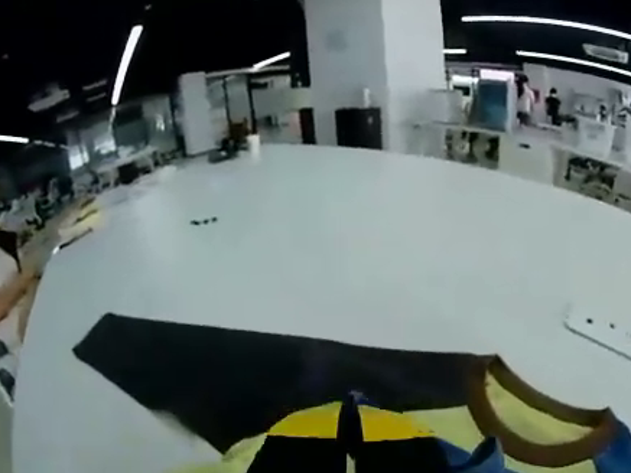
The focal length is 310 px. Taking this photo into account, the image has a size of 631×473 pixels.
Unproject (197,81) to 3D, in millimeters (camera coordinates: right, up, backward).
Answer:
(-2658, 3455, -5781)

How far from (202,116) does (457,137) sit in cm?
533.1

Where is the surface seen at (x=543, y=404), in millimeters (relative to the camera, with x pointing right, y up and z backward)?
(178, -129, -163)

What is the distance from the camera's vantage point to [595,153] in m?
1.312

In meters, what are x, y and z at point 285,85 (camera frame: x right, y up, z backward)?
(-0.716, 3.258, -6.019)

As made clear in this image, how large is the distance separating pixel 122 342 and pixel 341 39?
307.4cm

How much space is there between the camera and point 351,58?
2.557m

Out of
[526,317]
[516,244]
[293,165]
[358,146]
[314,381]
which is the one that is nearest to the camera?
[314,381]

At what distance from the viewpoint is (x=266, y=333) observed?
0.298 meters

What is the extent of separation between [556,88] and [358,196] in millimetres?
6698

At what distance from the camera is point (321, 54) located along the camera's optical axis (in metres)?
2.802

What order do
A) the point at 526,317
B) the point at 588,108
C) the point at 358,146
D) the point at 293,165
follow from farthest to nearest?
the point at 588,108 → the point at 358,146 → the point at 293,165 → the point at 526,317

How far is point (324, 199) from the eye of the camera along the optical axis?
65.5cm

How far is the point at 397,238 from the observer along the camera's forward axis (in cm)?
45.3

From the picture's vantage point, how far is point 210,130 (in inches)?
248.78

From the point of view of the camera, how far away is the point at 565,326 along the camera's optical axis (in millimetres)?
231

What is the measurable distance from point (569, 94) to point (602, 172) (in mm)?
2609

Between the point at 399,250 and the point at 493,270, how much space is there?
0.135 m

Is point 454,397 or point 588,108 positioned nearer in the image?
point 454,397

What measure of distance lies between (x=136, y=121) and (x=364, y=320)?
22.632ft

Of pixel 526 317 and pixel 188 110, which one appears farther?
pixel 188 110

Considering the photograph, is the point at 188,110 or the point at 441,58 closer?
the point at 441,58

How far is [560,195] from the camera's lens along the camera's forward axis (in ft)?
1.900
